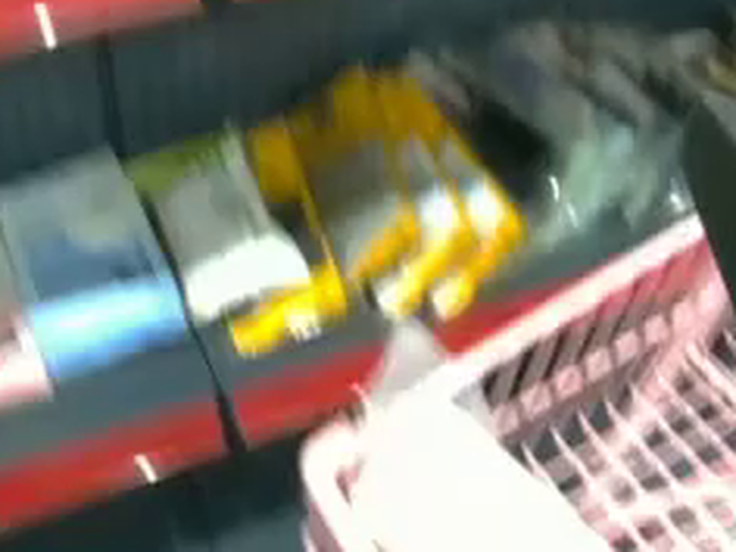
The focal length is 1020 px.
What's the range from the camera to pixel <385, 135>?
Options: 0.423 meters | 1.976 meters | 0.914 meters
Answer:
0.914 meters
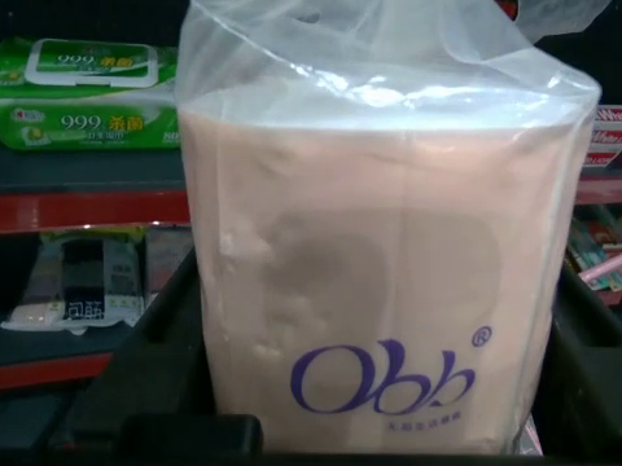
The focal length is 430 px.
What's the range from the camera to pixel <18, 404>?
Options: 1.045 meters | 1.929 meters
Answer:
1.045 meters
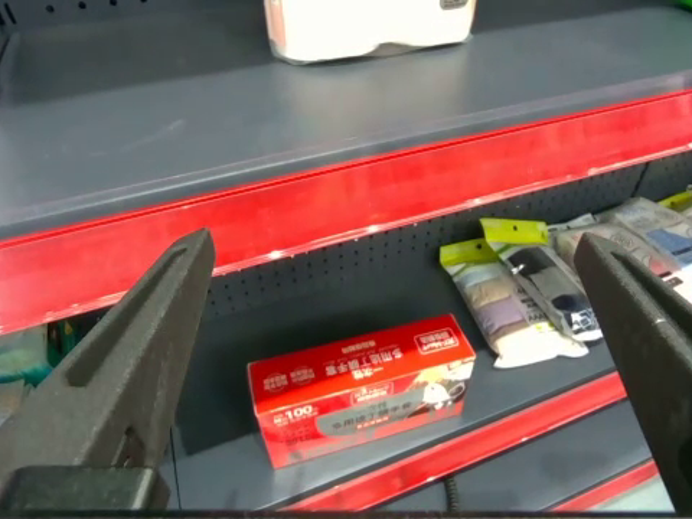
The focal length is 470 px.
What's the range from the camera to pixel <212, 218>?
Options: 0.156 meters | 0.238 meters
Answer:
0.238 meters
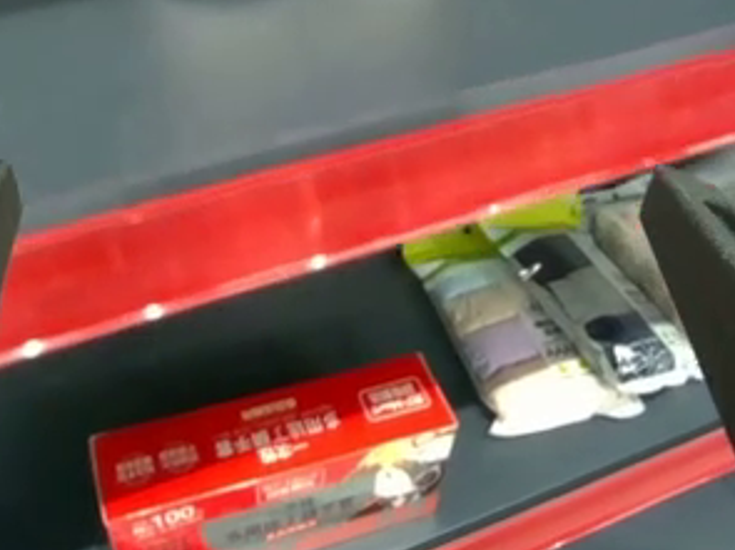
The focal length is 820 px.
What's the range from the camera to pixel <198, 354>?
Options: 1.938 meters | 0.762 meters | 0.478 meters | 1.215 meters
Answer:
0.762 meters
